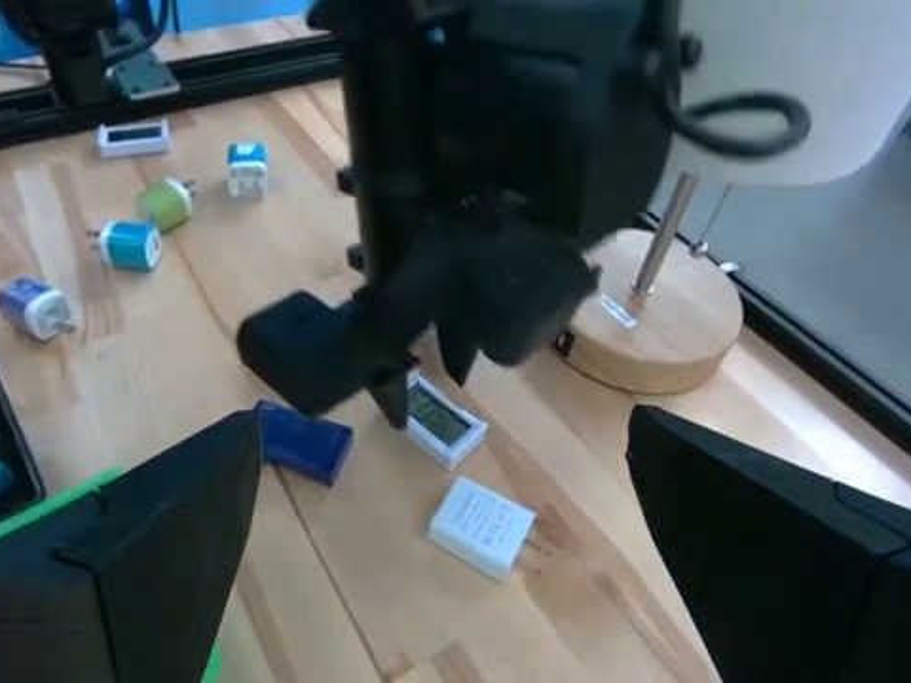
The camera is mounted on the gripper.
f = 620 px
If the gripper must move toward the white cylinder at column 841, row 54, should it shift right or left in this view?
right
Would pulling the white cylinder at column 841, row 54 to the left bring it closer to the centre of the photo?
yes
Once the image is turned upside down by a half-turn rotation, is the dark blue block at column 304, row 443 on the left or right of the white block at column 483, row 522?
right
If the camera may only move in a straight line, which of the white cylinder at column 841, row 54 or the dark blue block at column 304, row 443 is the shorter trip to bump?
the white cylinder
Which statement about distance from the camera is false: the white cylinder at column 841, row 54 is nearer or the dark blue block at column 304, row 443 is nearer?
the dark blue block is nearer
Looking at a see-through print of this image from behind, is the dark blue block at column 304, row 443 to the right or left of the white block at column 483, row 522?
right
